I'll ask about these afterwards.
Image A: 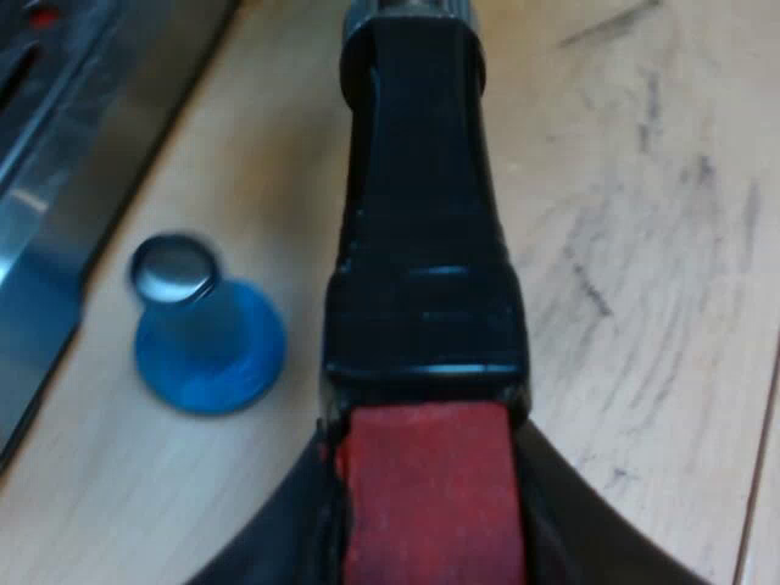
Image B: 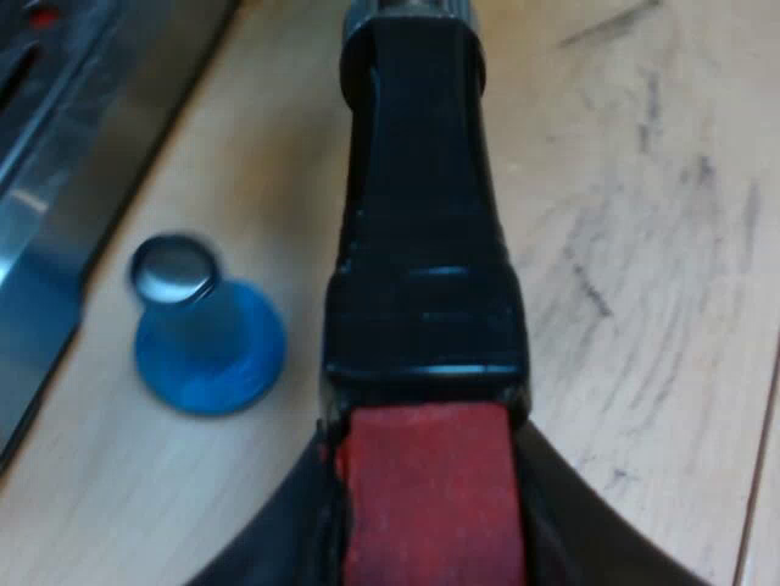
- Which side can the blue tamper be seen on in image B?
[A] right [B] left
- B
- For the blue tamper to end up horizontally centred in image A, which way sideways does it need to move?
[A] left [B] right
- B
